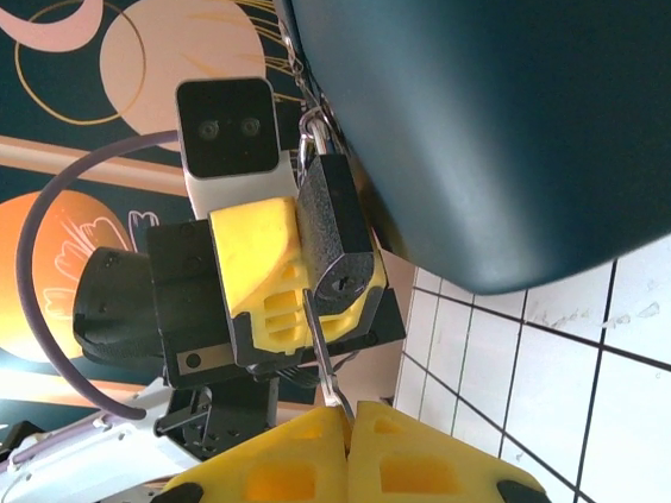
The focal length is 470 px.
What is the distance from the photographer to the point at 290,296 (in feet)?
0.474

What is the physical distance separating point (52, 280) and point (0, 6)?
0.406 meters

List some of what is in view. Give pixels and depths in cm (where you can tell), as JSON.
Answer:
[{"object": "keyhole", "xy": [343, 283]}, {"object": "black padlock", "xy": [336, 244], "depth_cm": 11.5}, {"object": "thin silver key", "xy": [325, 360]}]

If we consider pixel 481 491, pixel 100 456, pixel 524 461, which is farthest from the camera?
pixel 524 461

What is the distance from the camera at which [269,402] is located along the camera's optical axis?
0.292m

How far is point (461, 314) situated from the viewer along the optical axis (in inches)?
21.21

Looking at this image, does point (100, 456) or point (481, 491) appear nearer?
point (481, 491)

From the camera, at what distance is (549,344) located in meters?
0.371

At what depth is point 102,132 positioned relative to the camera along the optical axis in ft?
2.339

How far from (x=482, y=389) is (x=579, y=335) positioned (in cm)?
14.9

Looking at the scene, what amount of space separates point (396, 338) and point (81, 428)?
27.5cm

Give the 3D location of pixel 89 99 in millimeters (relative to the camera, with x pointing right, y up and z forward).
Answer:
(-372, 230, 709)

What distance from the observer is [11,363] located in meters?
0.698

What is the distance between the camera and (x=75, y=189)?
708 millimetres

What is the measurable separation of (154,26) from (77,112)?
17.6 centimetres

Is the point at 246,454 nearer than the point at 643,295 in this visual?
Yes

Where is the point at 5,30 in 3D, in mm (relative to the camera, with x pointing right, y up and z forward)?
(-484, 324, 687)

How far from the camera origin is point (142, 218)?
28.47 inches
